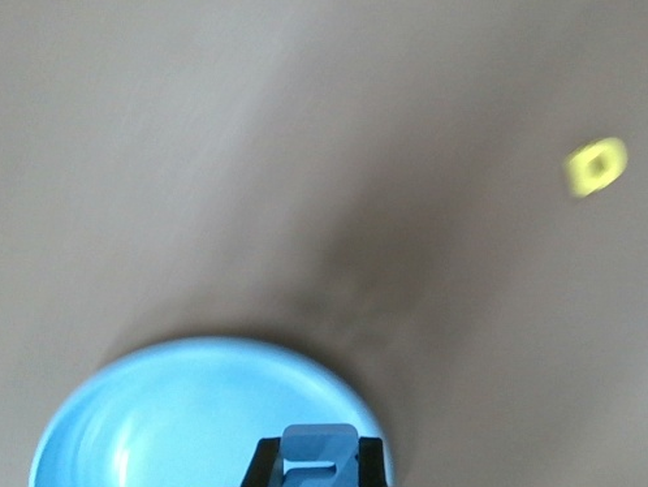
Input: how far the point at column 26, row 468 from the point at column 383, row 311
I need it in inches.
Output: about 8.9 inches
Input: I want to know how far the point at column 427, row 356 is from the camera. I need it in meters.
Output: about 0.291 meters
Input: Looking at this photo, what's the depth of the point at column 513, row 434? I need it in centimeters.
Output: about 30.5 centimeters
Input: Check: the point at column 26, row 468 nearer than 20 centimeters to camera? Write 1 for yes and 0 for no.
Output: 0
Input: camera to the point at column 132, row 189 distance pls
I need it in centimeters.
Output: about 26.3 centimeters
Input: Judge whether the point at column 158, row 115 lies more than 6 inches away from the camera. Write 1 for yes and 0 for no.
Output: 1
